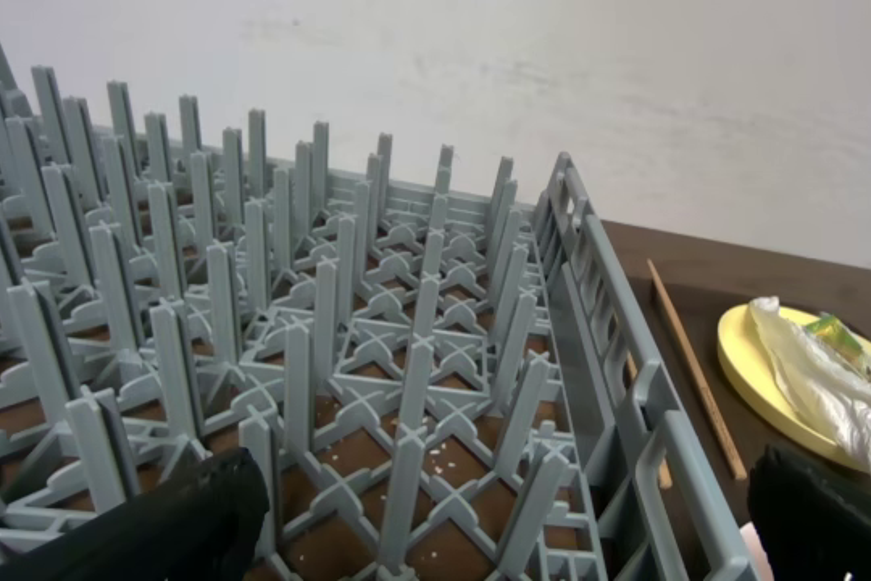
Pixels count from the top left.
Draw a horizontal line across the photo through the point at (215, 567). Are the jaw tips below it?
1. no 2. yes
1

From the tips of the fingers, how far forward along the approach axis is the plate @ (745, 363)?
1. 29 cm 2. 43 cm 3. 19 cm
1

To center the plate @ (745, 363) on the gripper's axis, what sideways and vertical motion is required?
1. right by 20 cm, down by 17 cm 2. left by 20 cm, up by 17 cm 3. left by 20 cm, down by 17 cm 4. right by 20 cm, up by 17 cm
1

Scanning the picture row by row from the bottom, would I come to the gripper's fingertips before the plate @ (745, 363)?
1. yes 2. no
1

